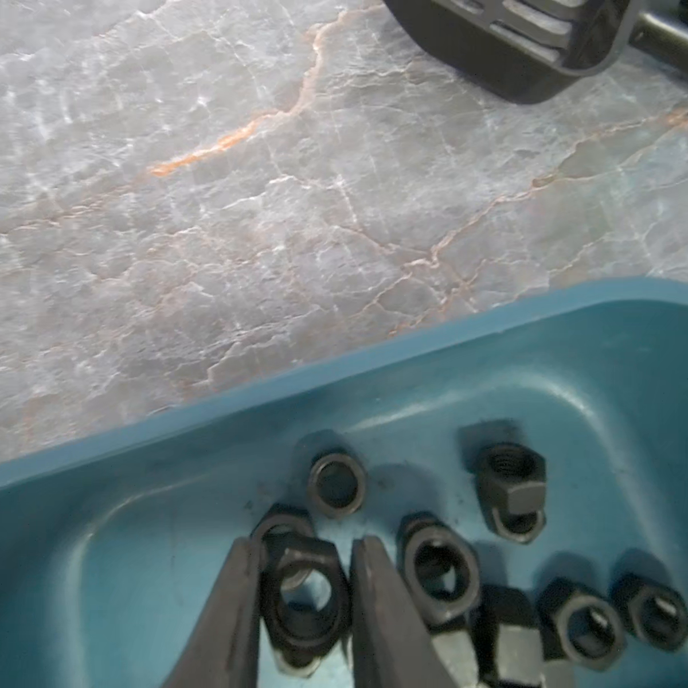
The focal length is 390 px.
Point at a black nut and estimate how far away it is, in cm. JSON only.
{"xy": [650, 605], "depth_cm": 12.9}
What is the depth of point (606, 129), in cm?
17.2
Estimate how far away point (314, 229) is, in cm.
17.3
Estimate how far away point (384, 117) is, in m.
0.180
